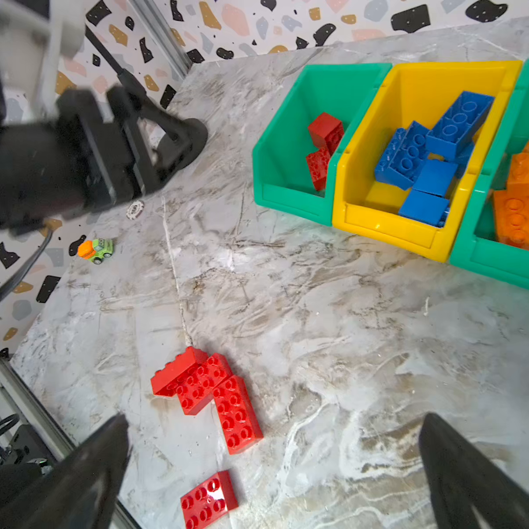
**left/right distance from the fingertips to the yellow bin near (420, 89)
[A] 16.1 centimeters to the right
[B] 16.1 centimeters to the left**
A

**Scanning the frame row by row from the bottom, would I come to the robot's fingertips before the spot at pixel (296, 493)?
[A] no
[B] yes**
A

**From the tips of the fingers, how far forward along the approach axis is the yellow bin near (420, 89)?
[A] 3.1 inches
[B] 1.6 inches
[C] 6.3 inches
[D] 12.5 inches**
D

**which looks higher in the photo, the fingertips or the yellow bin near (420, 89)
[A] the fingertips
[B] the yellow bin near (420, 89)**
B

